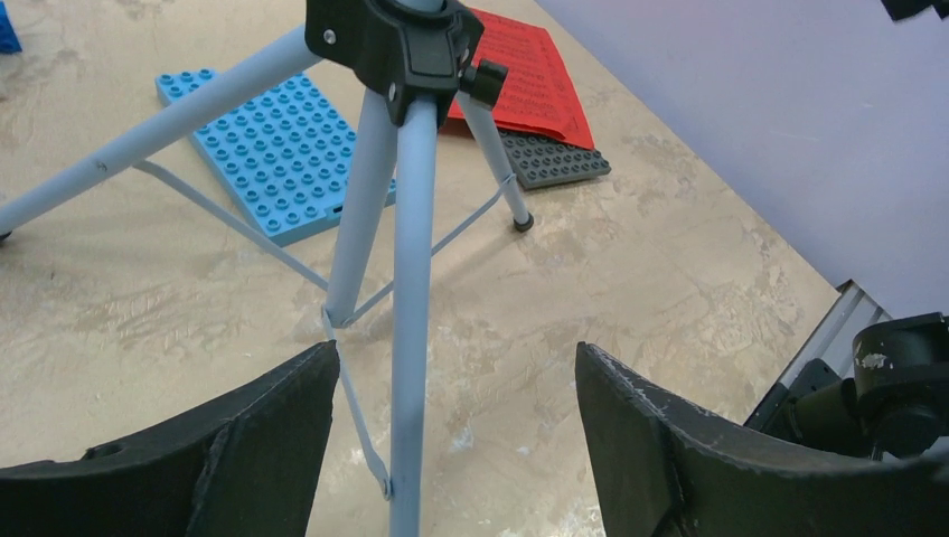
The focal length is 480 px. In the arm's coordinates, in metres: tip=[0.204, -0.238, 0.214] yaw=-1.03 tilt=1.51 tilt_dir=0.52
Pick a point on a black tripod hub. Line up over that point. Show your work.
Black tripod hub: at (406, 47)
Spot straight below the gripper: (417, 411)
Offset right in the picture ≈ -0.034 m
Offset up in the picture ≈ 0.076 m
Picture right, in the arm's axes = (cos(yaw), sin(yaw)) = (cos(-1.03), sin(-1.03)) = (0.515, -0.857)
Picture up, in the arm's axes = (-sin(yaw), cos(yaw)) = (0.857, 0.515)
Move = offset right · picture right + offset up · picture up = -0.034 · (0.515, -0.857) + 0.076 · (0.857, 0.515) = (0.048, 0.068) m
Target = tip + move = (0.204, -0.238) + (0.048, 0.068) = (0.252, -0.170) m
Length of the move = √(0.048² + 0.068²) = 0.083 m
Lined up already (within 0.02 m)? 0.083 ≥ 0.02, so no
